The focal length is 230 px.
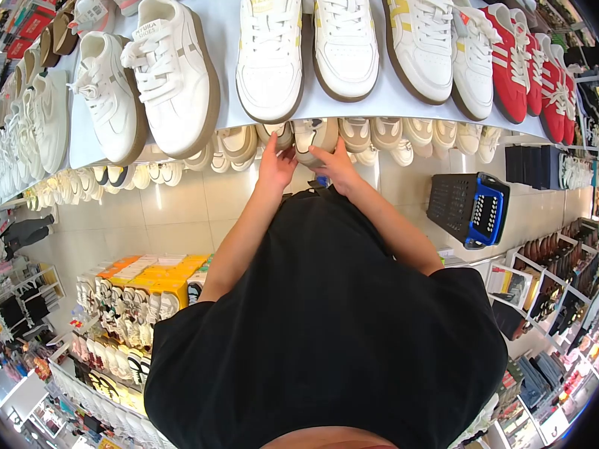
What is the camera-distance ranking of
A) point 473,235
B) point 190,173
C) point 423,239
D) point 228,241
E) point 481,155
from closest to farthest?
point 423,239 → point 228,241 → point 481,155 → point 473,235 → point 190,173

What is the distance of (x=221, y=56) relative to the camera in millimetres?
248

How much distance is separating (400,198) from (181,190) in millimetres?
1516

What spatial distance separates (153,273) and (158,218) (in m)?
0.481

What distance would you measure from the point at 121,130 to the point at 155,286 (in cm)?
120.1

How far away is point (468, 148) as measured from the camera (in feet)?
1.798

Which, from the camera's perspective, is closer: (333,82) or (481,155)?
(333,82)

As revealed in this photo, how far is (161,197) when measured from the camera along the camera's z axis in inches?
58.74

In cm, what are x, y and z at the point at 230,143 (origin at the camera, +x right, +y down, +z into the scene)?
(-16.8, -19.7, 52.8)

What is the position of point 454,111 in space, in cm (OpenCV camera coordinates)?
(23.7, -16.5, 26.0)

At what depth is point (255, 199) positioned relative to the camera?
0.480 metres

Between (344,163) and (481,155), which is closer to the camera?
(344,163)

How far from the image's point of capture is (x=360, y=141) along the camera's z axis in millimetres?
533

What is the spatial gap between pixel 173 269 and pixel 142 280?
229 mm

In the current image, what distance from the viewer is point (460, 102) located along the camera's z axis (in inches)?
9.53

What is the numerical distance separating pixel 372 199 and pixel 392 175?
3.639 feet

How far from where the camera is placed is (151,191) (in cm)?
149.1

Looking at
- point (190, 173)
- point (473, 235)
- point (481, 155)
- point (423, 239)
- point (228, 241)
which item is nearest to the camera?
point (423, 239)

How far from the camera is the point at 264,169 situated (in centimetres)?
50.4

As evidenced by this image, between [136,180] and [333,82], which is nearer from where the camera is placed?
[333,82]

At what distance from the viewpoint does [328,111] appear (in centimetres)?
26.6

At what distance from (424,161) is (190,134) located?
1615mm

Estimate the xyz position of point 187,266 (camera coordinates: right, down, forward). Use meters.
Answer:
(-0.725, 0.285, 1.371)
